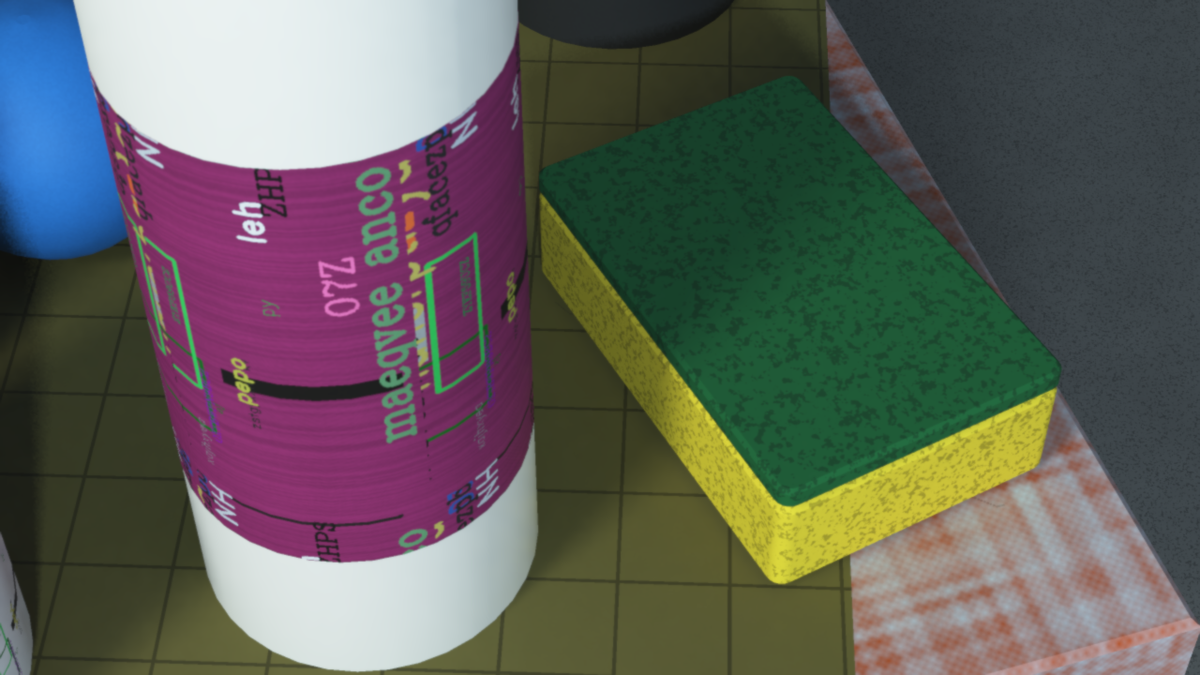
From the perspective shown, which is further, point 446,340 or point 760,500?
point 760,500

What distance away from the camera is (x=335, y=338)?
0.391 metres

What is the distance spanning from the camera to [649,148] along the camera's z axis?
1.739ft

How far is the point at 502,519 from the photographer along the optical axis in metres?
0.460

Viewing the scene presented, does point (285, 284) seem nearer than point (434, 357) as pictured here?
Yes

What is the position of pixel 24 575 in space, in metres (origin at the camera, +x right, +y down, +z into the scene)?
(-0.129, 0.053, 0.489)

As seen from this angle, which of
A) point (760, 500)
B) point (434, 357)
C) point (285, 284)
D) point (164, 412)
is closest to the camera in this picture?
point (285, 284)

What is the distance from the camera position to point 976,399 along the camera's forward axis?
477 mm

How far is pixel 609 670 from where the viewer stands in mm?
472

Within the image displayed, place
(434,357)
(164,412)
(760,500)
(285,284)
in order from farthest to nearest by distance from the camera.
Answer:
(164,412) > (760,500) > (434,357) > (285,284)

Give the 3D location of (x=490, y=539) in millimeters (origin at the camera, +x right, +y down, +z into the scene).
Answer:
(-23, 43, 459)

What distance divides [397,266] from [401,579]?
91 millimetres

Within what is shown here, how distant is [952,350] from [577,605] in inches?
3.98

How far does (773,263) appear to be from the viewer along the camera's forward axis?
0.504 metres

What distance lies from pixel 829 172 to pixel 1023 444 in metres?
0.082

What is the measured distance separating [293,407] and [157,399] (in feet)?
0.418

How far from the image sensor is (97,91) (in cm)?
37.5

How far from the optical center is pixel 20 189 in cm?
51.1

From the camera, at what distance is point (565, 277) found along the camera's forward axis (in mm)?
534

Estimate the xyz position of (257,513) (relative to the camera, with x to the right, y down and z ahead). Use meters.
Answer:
(-0.068, 0.035, 0.436)

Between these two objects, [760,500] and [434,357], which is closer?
[434,357]

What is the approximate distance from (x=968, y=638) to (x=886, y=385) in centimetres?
5.8

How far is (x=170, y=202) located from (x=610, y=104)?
0.769 ft
